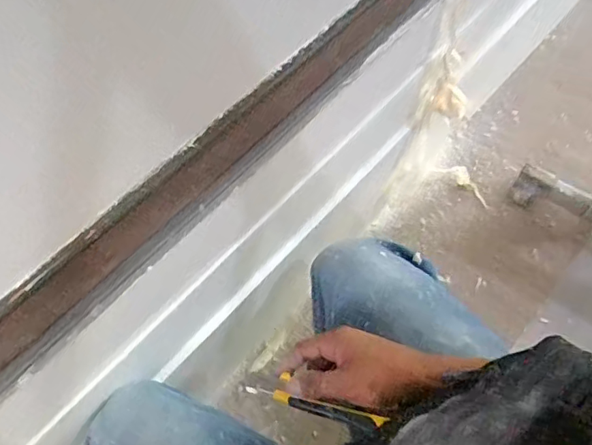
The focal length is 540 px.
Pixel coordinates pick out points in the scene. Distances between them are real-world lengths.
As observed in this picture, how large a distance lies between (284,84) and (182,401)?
0.352m

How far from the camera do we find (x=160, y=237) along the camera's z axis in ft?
1.615

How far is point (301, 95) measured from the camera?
54.5 centimetres

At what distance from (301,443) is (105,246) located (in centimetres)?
48.4

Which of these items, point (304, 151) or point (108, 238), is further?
point (304, 151)

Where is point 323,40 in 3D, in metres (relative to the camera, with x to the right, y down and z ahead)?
(0.026, -0.174, 0.515)

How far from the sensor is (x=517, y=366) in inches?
14.65

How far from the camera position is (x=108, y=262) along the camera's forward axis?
1.507 ft

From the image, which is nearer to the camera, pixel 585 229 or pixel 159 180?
pixel 159 180

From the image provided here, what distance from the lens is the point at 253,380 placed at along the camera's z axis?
82.0cm

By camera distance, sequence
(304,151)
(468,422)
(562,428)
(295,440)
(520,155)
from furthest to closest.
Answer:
(520,155), (295,440), (304,151), (468,422), (562,428)

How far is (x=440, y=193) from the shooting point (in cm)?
100.1

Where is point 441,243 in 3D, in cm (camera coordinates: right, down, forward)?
(25.4, 3.7, 93.9)

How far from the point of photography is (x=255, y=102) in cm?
48.5

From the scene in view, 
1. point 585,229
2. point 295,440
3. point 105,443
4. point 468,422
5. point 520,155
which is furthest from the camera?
point 520,155

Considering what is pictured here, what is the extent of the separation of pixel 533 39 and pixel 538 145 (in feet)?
1.261

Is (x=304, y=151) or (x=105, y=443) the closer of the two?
(x=105, y=443)

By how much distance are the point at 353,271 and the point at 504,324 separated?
350 mm

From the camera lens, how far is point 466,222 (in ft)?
3.111

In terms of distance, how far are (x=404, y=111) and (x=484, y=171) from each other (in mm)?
263

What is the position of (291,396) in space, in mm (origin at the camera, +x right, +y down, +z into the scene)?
(-4, 168, 514)

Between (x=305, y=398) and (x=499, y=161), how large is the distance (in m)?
0.711

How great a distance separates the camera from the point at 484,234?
3.056 ft
